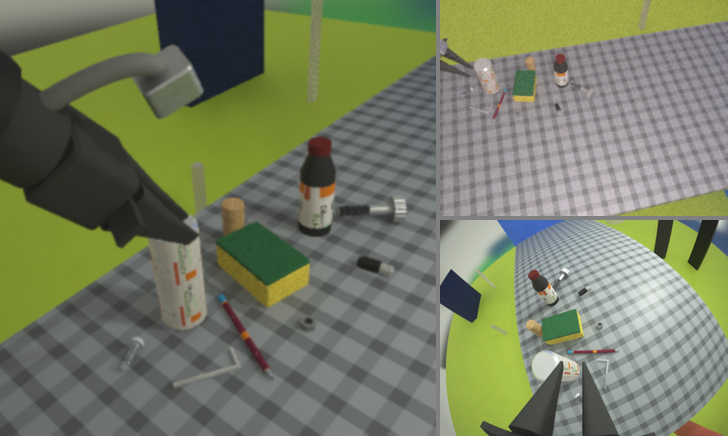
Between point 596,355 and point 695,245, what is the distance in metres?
2.345

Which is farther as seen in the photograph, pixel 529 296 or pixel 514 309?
pixel 514 309

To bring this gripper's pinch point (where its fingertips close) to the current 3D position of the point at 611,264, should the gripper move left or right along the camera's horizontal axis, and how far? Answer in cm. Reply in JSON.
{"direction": "right", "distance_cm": 11.7}

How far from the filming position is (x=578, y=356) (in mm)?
315

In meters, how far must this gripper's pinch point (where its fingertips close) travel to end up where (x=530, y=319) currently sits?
0.229

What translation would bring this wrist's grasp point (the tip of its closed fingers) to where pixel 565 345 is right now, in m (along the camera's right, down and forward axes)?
(-0.037, 0.001, 0.193)

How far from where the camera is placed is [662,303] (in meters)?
0.314

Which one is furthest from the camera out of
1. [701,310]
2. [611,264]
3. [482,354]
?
[482,354]

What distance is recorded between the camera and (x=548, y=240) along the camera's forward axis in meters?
0.639

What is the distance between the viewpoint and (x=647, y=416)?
21.4 centimetres

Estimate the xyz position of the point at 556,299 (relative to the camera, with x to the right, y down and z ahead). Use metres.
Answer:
(-0.089, -0.094, 0.389)

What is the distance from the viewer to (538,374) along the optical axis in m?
0.180

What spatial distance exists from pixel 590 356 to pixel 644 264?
15.34 inches

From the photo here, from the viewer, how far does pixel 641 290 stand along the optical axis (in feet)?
1.137

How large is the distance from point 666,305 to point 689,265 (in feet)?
7.232

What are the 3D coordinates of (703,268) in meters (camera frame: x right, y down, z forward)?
(2.210, -1.103, 1.301)

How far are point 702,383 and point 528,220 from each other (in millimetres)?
1366

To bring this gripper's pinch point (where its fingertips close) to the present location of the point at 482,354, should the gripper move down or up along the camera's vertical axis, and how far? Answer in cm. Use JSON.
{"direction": "down", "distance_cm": 41.9}

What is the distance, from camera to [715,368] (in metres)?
0.196

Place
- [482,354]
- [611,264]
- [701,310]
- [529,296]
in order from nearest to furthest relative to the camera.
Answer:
1. [701,310]
2. [611,264]
3. [529,296]
4. [482,354]

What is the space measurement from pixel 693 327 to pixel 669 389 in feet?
0.633

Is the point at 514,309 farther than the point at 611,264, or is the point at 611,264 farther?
the point at 514,309

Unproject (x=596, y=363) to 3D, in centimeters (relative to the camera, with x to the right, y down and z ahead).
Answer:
(3.2, 8.9, 29.7)

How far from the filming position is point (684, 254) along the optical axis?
150.3cm

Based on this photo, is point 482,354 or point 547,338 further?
point 482,354

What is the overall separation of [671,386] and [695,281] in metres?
2.035

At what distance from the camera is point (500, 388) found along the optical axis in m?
1.320
